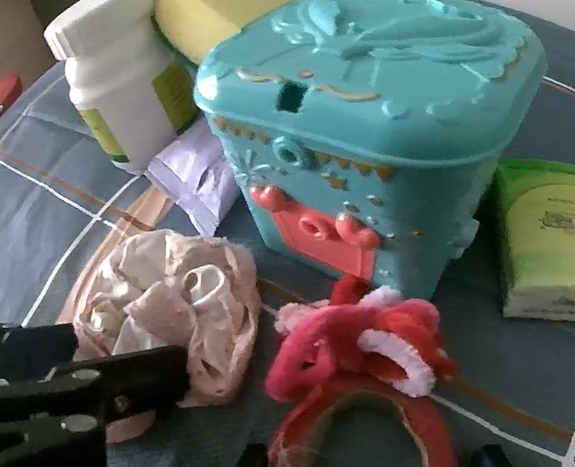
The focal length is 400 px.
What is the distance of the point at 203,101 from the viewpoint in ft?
0.316

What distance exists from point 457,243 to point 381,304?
0.095 feet

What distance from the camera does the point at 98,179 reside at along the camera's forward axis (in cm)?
21.9

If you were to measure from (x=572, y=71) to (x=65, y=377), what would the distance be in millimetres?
321

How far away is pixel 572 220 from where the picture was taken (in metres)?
0.117

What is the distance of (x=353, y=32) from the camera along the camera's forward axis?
8.8cm

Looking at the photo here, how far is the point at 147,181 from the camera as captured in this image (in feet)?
0.671

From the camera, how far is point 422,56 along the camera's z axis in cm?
8.0

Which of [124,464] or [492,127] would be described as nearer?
[492,127]

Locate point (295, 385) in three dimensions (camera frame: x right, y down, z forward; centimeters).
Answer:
(0.2, 4.2, 10.5)

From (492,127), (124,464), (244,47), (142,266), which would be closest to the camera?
(492,127)

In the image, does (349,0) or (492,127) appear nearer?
(492,127)

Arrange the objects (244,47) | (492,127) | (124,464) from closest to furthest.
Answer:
(492,127) < (244,47) < (124,464)

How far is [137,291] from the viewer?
0.139 meters

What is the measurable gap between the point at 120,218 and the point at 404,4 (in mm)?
156

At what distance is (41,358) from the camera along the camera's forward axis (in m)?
0.119

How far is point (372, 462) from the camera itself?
103mm

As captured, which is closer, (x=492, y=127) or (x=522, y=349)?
(x=492, y=127)

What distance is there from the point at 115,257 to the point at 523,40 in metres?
0.153

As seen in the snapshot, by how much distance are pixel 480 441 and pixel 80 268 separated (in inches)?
7.31

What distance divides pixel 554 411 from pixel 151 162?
0.205m

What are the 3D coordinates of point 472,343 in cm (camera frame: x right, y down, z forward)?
(6.0, 3.5, 11.8)

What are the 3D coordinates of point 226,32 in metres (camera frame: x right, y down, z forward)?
(-0.025, -0.076, 0.135)
